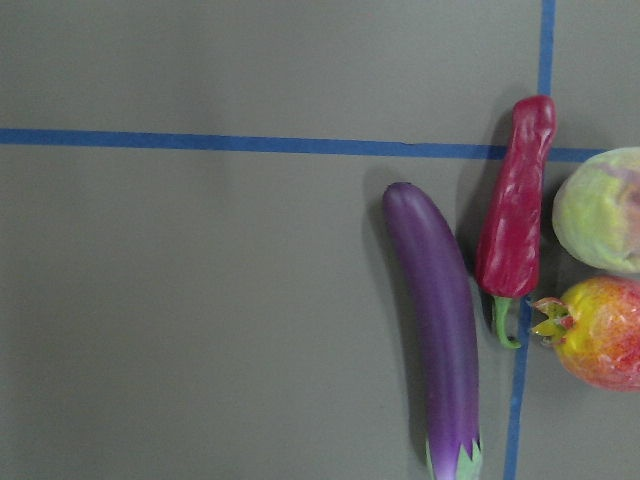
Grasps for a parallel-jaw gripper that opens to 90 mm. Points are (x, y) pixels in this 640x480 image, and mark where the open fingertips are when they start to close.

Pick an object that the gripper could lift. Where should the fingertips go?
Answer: [[456, 188], [545, 199]]

